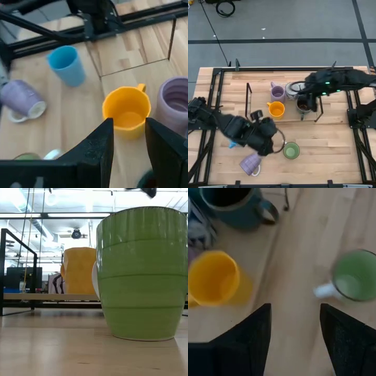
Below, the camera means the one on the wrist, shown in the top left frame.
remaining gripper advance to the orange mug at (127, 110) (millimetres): 265
